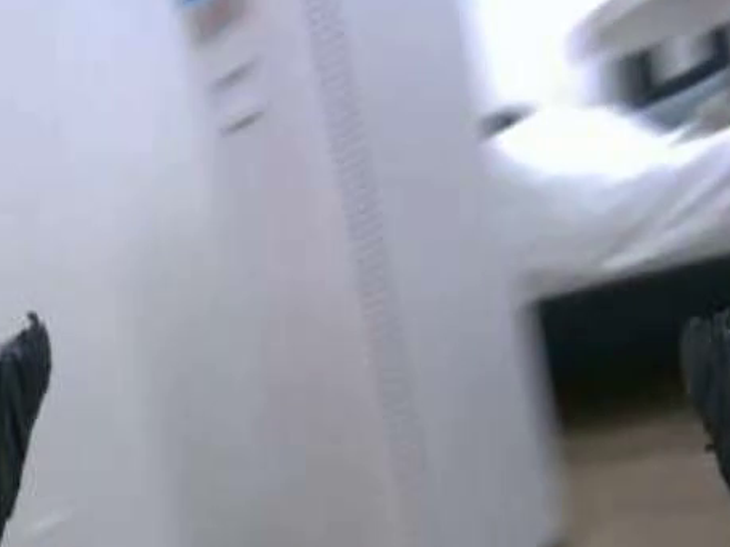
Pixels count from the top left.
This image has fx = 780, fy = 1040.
Q: does the camera sit more than 23 centimeters from the surface at x=4, y=475
(Y/N)
A: N
Q: Range to the surface at x=20, y=429, in centimetres? Digits only.
A: 11
Q: how far the surface at x=20, y=429 from the surface at x=370, y=283
(Unit: centimetres) Digits only.
A: 116
